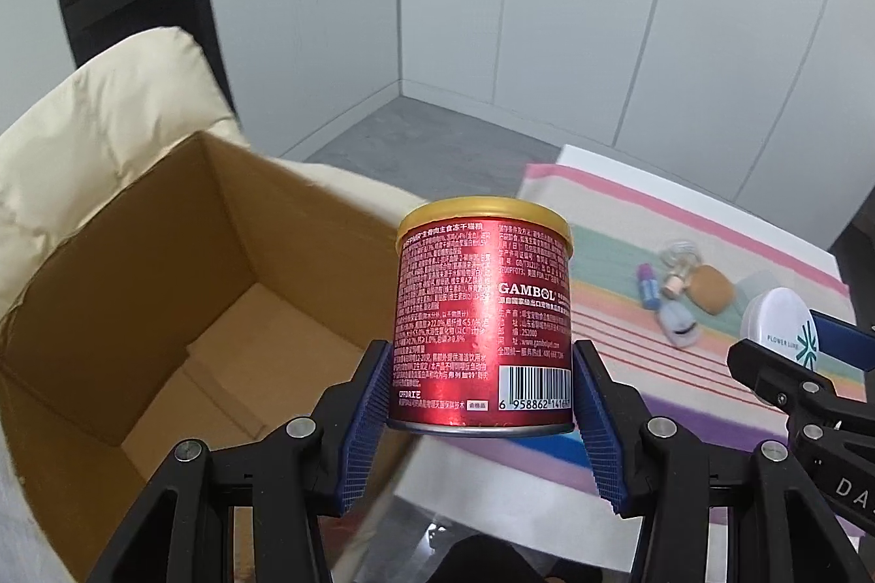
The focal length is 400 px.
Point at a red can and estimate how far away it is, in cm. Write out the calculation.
Pixel: (482, 330)
Edges: (480, 196), (480, 436)
Span in the image = 436 - 196 = 240 px
Physical span ~ 6.0 cm
Distance from the camera = focal length * physical span / span in the image = 400 * 6.0 / 240 = 10.0 cm
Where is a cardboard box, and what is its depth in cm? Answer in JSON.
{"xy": [224, 289], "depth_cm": 38.7}
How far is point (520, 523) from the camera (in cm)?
26.5
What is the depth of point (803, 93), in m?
0.80
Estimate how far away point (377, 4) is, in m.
1.20
